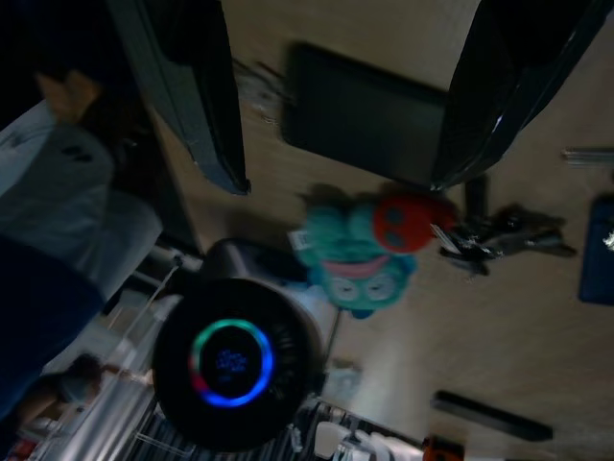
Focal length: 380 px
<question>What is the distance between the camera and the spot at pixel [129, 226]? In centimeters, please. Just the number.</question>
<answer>93.6</answer>
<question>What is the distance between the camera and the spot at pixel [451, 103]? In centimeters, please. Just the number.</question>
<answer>9.7</answer>
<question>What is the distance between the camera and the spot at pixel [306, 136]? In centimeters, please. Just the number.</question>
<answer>22.4</answer>
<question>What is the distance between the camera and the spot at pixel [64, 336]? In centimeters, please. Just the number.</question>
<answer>83.0</answer>
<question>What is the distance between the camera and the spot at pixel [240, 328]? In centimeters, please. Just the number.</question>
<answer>32.4</answer>
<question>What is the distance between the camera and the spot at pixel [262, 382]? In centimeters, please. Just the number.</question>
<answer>31.3</answer>
